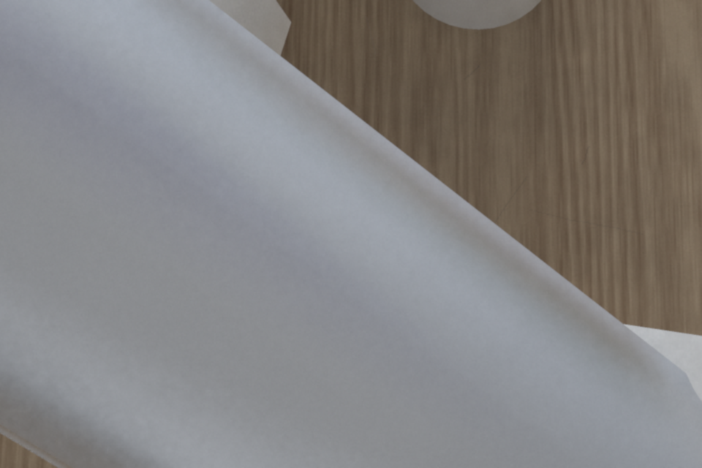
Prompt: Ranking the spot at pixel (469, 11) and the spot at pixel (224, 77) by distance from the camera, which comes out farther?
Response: spot at pixel (469, 11)

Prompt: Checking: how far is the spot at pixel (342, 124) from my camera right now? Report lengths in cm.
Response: 16.2

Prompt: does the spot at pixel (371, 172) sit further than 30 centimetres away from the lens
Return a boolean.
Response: false

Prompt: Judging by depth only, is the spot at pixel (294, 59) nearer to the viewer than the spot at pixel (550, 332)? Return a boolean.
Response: false

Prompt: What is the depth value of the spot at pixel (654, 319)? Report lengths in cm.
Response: 50.8

